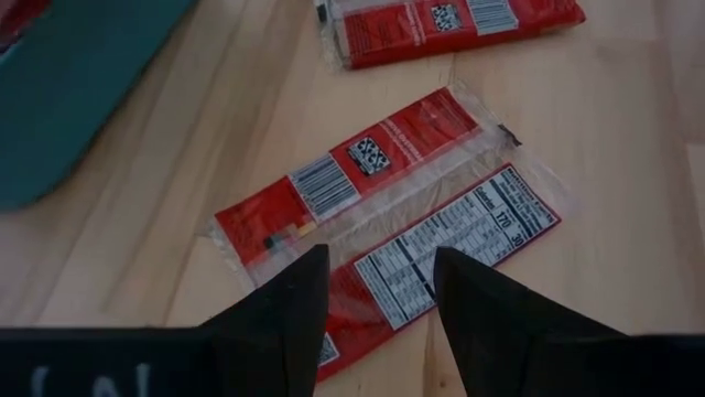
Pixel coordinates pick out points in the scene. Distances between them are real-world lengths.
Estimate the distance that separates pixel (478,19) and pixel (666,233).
approximately 17.5 centimeters
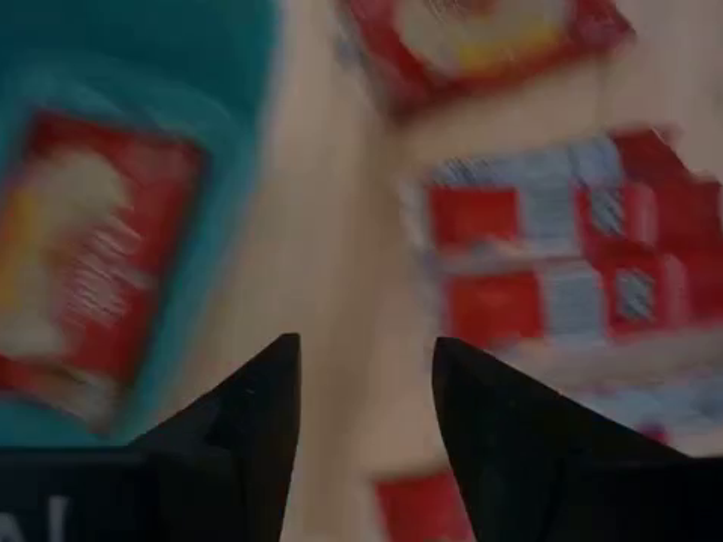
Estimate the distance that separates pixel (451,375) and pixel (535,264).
approximately 17.4 centimeters
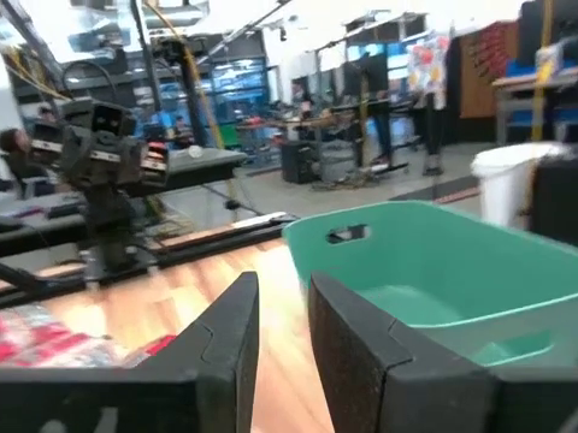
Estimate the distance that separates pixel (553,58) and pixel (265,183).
approximately 343.7 centimeters
